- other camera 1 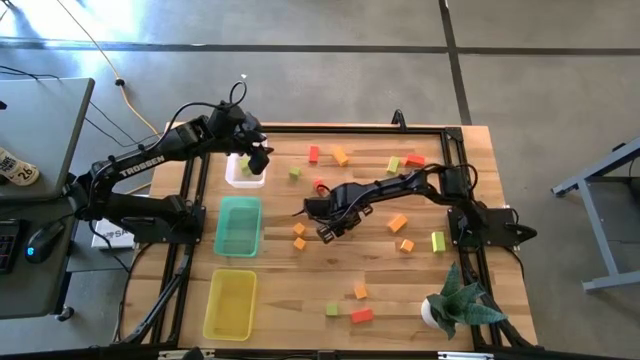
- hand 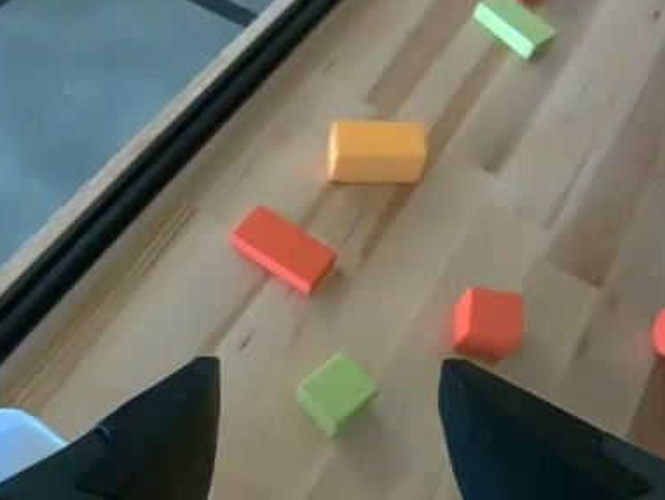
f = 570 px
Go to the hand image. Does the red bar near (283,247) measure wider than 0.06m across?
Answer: no
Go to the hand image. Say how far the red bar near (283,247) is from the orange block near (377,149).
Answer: around 0.091m
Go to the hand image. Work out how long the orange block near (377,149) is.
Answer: around 0.065m
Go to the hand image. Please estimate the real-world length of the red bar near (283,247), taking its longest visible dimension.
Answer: around 0.066m
